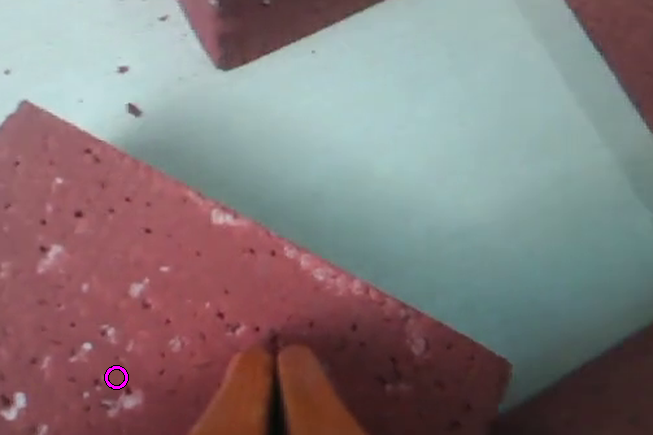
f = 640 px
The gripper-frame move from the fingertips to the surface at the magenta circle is 0.030 m to the left, 0.005 m up and 0.001 m forward.
